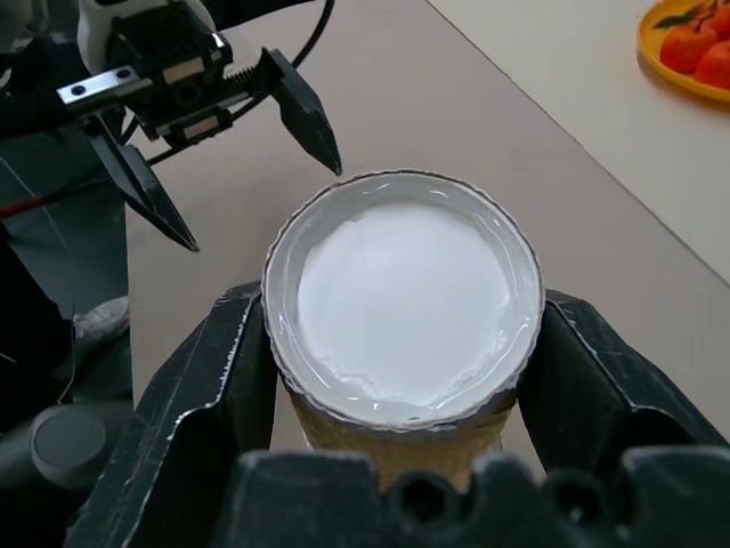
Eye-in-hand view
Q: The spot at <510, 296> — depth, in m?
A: Roughly 0.082 meters from the viewpoint.
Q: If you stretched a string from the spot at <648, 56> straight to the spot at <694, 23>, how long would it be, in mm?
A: Approximately 43 millimeters.
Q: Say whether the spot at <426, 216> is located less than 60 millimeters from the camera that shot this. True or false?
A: false
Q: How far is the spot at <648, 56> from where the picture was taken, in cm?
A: Roughly 40.4 centimeters.
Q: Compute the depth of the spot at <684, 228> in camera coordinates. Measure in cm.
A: Estimated at 31.1 centimeters.
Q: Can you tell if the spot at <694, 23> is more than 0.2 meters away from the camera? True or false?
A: true
